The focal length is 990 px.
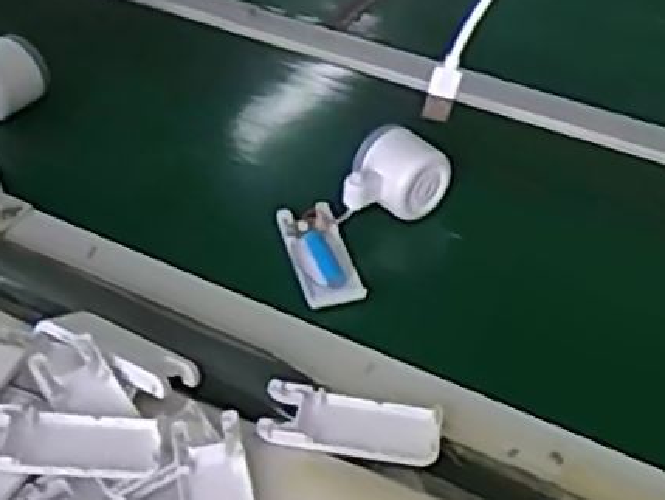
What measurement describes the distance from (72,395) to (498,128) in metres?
0.361

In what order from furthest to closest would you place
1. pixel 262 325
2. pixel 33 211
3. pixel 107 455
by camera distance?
pixel 33 211, pixel 262 325, pixel 107 455

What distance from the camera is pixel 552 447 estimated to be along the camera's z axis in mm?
578

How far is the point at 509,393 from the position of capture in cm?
79.6

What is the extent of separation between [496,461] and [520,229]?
248 mm

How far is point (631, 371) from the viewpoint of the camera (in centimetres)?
80.4

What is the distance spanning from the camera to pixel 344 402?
1.964 feet

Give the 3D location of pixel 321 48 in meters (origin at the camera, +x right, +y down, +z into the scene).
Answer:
(-0.011, -0.211, 1.040)

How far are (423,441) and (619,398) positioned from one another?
0.300 metres

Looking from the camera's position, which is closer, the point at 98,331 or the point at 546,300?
the point at 98,331

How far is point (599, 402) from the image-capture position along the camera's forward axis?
2.642 feet

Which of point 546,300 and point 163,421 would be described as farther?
point 546,300

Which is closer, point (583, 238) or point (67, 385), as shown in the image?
point (67, 385)

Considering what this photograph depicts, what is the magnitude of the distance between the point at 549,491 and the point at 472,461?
47mm

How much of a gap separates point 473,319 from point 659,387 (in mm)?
173

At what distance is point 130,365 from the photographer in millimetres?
607

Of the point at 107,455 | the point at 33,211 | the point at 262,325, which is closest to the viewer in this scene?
the point at 107,455

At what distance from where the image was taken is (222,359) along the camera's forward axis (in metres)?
0.645

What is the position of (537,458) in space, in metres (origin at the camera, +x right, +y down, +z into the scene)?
(0.120, 0.122, 0.573)

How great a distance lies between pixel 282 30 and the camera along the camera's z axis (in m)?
1.001

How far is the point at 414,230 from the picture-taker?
2.449 ft

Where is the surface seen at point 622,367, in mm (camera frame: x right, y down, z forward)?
(239, 97, 804)

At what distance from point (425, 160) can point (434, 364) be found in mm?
161
